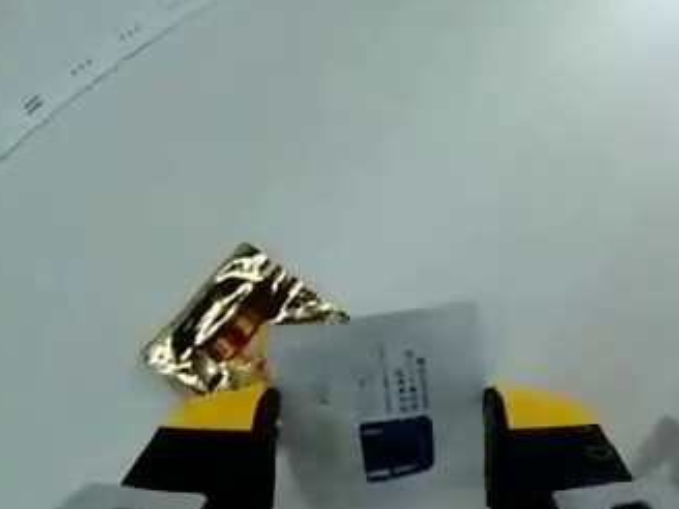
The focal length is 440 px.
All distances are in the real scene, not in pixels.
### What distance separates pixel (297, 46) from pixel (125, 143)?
11.3 centimeters

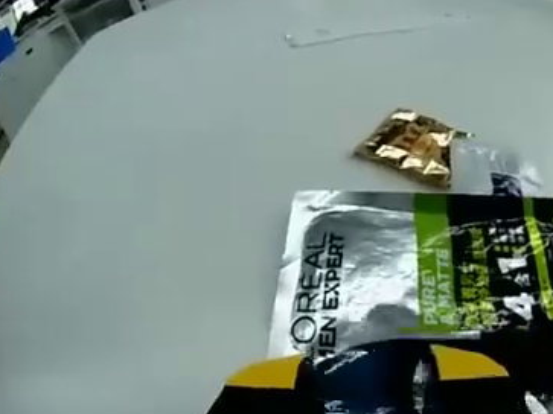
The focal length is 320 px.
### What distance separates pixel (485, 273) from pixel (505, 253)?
1.7 centimeters

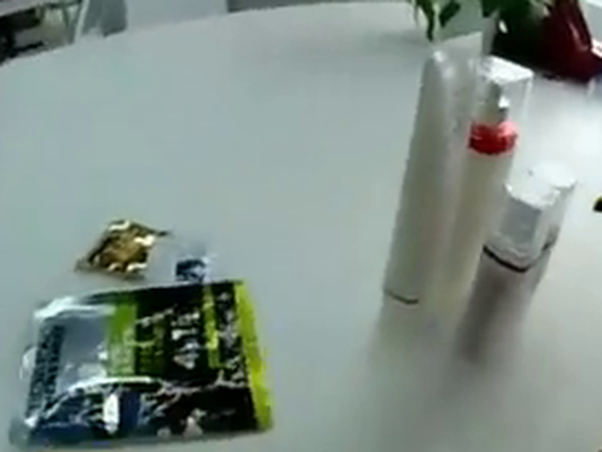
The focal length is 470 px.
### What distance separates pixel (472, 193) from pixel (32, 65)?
95.5 centimeters

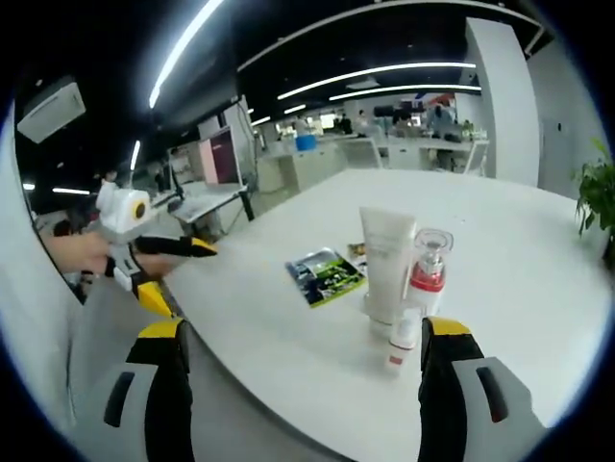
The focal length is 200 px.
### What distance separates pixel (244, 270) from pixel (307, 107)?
487.5 centimeters

